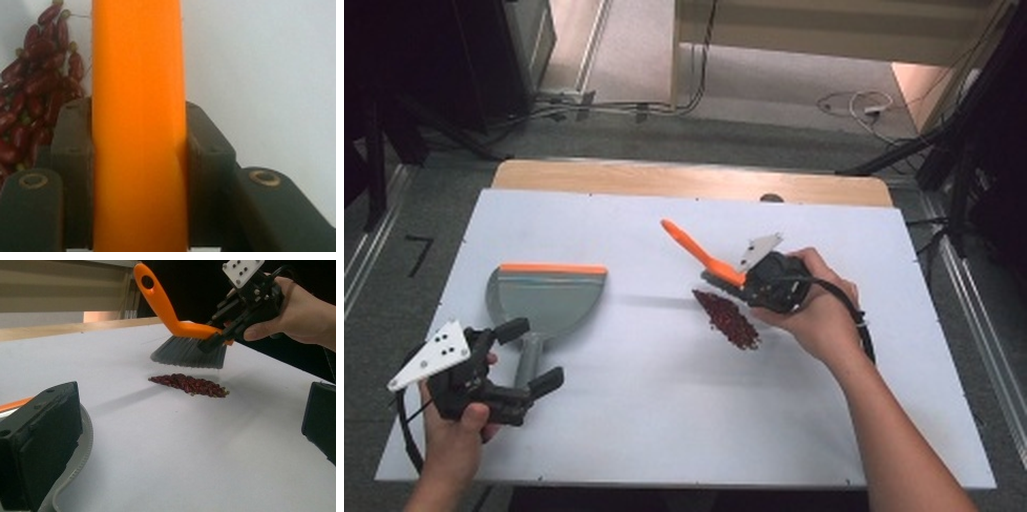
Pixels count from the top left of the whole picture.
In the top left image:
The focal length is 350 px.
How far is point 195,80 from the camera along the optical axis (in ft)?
0.65

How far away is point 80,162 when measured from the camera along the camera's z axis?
7.2cm

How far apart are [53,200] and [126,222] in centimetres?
1.9

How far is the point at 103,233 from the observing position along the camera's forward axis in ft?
0.25

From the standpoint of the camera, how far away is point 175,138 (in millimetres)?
80

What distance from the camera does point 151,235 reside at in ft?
0.25

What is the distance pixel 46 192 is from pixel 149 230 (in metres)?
0.03

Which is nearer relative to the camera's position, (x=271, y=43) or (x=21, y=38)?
(x=21, y=38)

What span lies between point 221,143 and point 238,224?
19mm

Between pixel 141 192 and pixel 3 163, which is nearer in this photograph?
pixel 141 192

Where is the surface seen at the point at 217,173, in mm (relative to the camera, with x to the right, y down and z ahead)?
(11, 11, 79)

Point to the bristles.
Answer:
(138, 130)

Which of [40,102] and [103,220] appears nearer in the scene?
[103,220]

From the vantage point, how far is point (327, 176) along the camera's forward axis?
0.23m

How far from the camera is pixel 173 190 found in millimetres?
79

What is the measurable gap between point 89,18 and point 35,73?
4.4cm

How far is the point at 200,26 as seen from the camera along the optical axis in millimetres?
208

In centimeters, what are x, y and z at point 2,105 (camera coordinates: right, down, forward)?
(-7.4, -0.9, 14.5)
